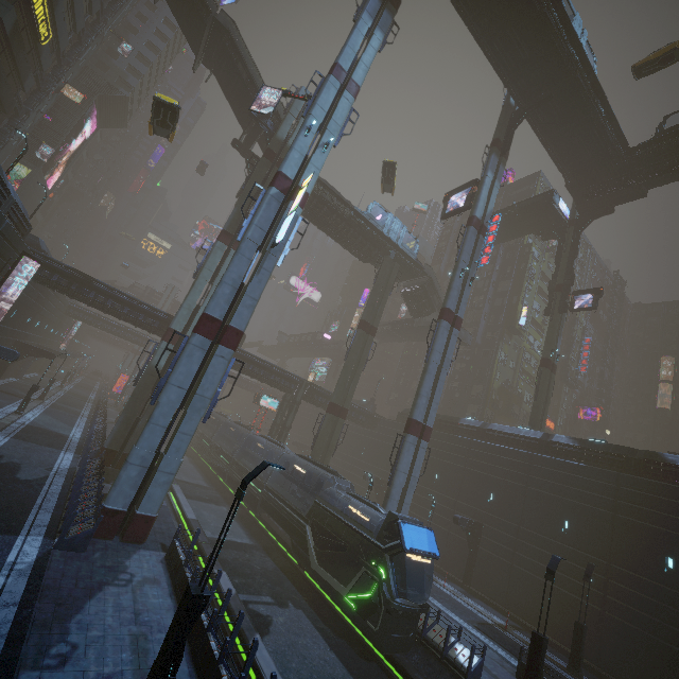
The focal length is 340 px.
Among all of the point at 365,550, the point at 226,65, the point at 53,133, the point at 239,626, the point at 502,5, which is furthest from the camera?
the point at 53,133

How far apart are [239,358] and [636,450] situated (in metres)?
34.6

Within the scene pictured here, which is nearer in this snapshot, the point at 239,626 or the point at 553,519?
the point at 239,626

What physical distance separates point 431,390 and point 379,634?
1456 cm

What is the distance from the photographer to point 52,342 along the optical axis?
5578cm

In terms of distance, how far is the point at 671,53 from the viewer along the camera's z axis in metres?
29.2

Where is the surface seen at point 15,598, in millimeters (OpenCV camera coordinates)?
(-8749, 7002, 9164)

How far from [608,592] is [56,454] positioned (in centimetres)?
3651

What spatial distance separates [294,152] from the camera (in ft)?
63.4

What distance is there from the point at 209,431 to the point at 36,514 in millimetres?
34434

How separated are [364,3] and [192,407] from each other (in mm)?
28434

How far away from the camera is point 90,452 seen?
21.2 meters

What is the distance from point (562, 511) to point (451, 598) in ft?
35.4

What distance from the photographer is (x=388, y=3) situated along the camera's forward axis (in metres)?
24.1

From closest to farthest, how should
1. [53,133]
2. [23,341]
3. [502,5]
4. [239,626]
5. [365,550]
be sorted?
[239,626] → [365,550] → [502,5] → [23,341] → [53,133]

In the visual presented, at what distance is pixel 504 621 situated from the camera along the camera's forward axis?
74.8 feet

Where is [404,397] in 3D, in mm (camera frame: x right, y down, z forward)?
(11429, 10128, 59469)

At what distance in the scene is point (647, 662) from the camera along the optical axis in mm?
19656

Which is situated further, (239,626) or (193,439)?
(193,439)

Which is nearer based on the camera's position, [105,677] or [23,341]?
[105,677]

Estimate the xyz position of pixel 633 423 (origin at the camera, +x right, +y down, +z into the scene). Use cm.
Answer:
(6173, 1769, 7119)

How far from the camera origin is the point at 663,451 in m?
66.9

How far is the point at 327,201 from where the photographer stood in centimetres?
3550
